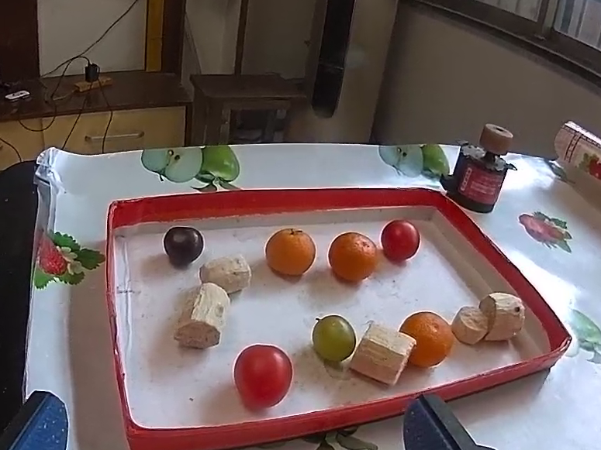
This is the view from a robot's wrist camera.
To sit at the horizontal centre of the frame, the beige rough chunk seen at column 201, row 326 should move right.
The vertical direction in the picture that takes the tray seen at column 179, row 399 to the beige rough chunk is up.
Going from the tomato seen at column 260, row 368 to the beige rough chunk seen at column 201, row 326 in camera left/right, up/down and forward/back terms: 3 centimetres left, 2 centimetres up and 2 centimetres forward.
